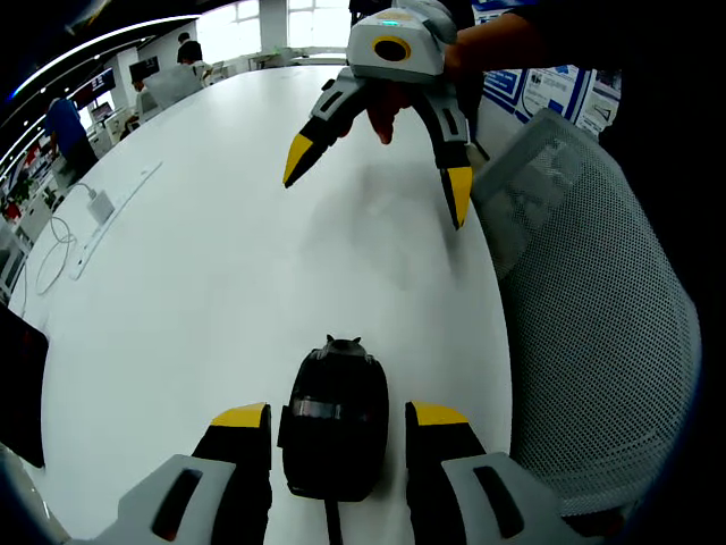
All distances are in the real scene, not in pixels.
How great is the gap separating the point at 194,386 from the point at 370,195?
0.913 feet

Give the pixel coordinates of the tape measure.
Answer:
[335,432]

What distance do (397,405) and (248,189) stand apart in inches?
11.87

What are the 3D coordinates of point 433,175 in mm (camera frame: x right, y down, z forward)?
(128, -170, 327)

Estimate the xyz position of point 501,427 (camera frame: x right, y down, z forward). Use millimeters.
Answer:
(131, 121, 152)

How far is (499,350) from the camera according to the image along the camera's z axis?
189mm

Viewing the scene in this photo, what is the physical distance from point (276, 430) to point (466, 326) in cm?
18.2

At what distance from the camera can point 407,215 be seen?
0.270 metres

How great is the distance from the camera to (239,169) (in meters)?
0.310

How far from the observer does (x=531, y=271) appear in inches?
8.67

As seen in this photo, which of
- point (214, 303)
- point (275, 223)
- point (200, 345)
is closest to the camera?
point (200, 345)

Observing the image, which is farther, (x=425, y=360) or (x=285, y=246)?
(x=285, y=246)

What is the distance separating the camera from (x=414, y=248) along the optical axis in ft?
0.798

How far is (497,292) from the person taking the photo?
8.76 inches

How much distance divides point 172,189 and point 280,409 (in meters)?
0.366

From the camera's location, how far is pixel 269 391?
0.162m

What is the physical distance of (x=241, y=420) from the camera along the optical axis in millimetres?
80

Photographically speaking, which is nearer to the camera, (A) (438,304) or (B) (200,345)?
(B) (200,345)
